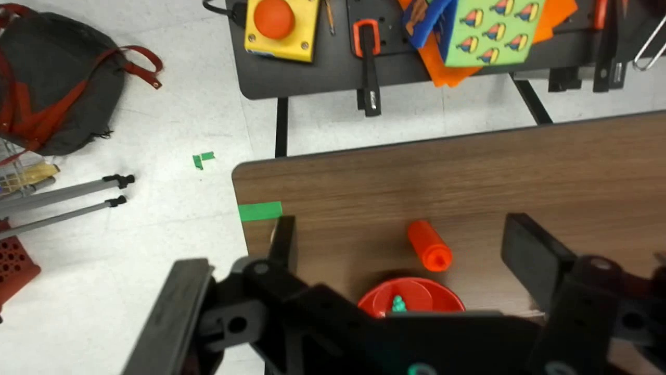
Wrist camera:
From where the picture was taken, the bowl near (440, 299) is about 21.5 inches away.
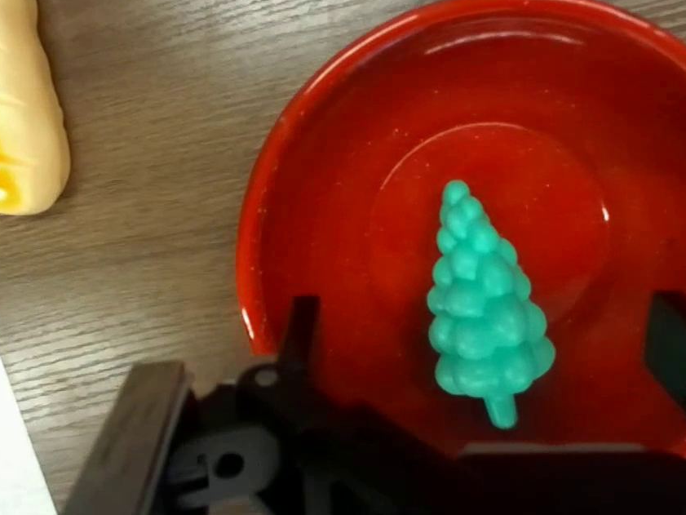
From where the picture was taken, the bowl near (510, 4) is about 6.4 inches away.
